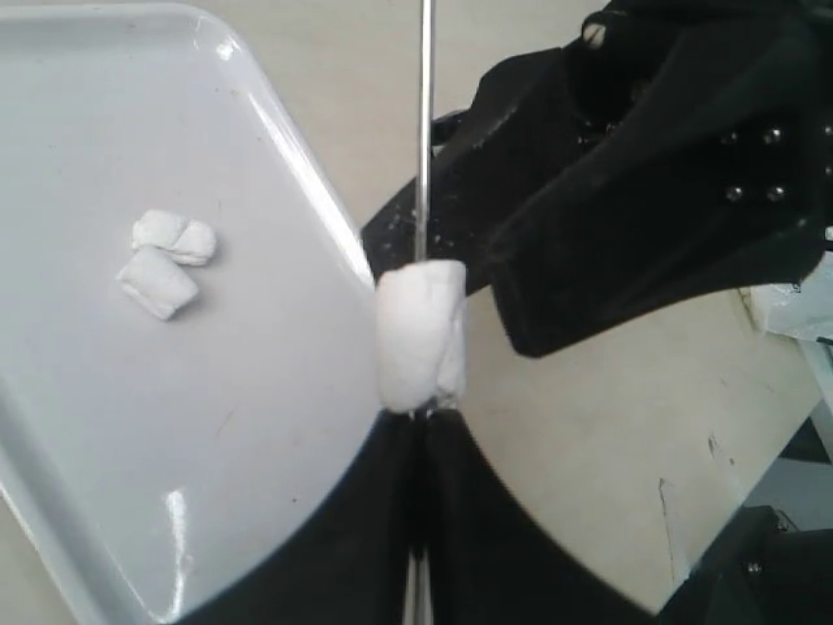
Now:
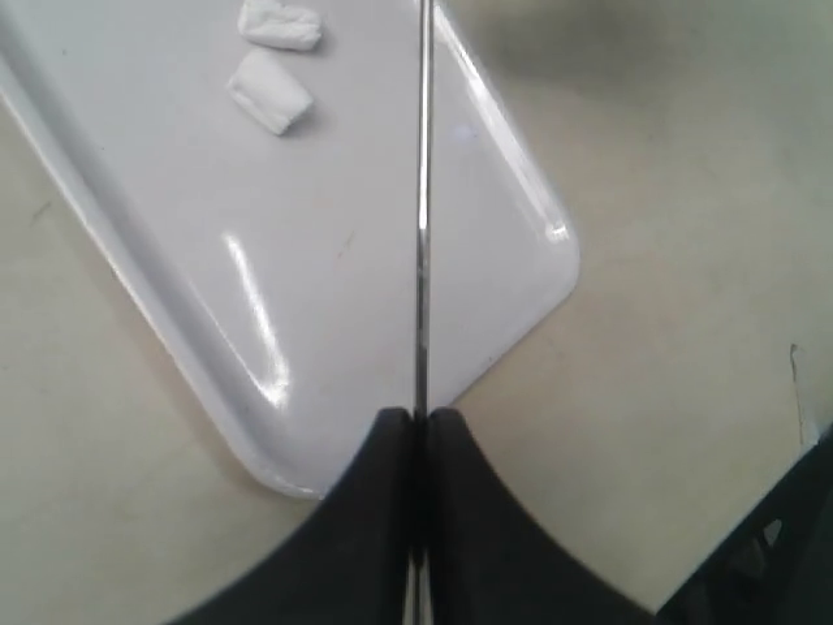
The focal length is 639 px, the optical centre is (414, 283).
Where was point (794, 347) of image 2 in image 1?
[662, 481]
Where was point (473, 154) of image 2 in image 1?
[354, 322]
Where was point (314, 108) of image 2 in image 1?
[201, 296]
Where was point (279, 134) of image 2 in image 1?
[165, 320]
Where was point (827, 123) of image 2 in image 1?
hidden
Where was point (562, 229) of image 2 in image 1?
hidden
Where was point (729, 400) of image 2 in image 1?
[602, 541]
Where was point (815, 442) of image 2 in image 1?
[686, 576]
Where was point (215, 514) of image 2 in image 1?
out of view
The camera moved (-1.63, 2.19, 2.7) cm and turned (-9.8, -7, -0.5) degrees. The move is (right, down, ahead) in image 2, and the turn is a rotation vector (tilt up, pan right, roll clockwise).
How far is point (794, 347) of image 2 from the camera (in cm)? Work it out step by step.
Match in image 1: (662, 481)
Lens distortion: small
With the camera's turn undone = (662, 481) rotated by (9.8, 7, 0.5) degrees = (744, 376)
Disparity in x = 744 − 794 = -50 px
Pixels from centre = 744 − 414 = 330 px
Depth = (focal length × move right − pixels from centre × move ahead) ÷ disparity = (639 × (-1.63) − 330 × 2.7) ÷ (-50) = (-1041.57 − 891) ÷ (-50) = -1932.57 ÷ (-50) = 38.7 cm
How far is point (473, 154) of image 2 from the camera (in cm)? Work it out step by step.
Match in image 1: (354, 322)
Lens distortion: small
With the camera's turn undone = (354, 322) rotated by (9.8, 7, 0.5) degrees = (432, 212)
Disparity in y = 212 − 154 = 58 px
Pixels from centre = 212 − 283 = -71 px
Depth = (focal length × move down − pixels from centre × move ahead) ÷ disparity = (639 × 2.19 − (-71) × 2.7) ÷ 58 = (1399.41 − (-191.7)) ÷ 58 = 1591.11 ÷ 58 = 27.4 cm
